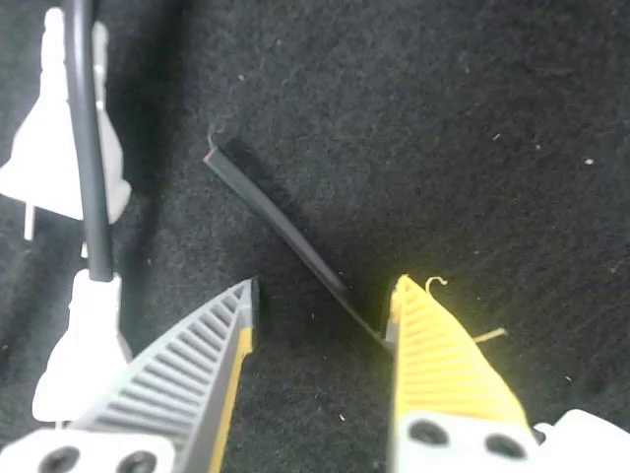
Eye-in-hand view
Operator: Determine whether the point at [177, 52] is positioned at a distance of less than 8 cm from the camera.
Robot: No.
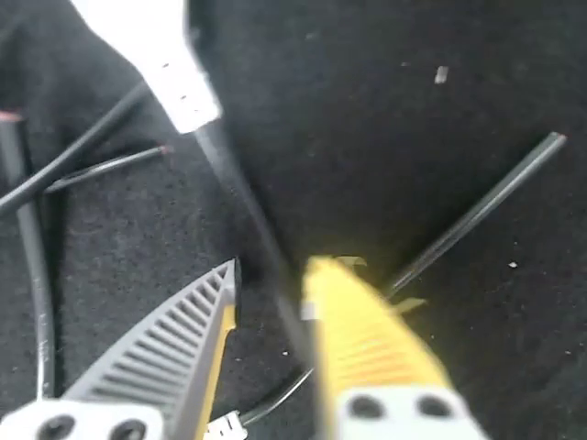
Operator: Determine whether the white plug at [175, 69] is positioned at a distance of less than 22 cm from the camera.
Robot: Yes.
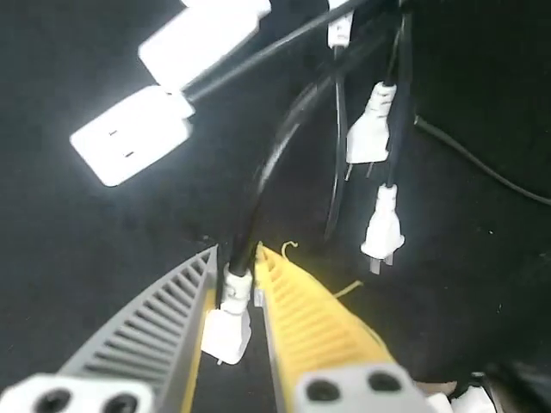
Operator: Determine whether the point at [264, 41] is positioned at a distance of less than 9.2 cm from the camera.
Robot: No.
